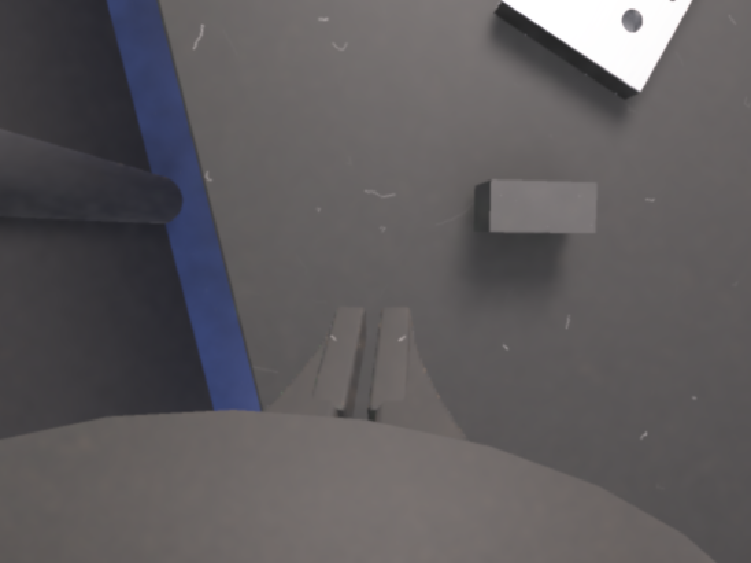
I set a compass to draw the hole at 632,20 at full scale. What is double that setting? 0.5 inches
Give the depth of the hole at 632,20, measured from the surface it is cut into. 0.4 inches
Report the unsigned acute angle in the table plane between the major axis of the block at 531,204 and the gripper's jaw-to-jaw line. 1°
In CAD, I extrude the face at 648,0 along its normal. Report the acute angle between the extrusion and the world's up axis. 0°
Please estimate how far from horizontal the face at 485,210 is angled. 88°
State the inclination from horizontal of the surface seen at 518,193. 0°
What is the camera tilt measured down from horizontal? 83°
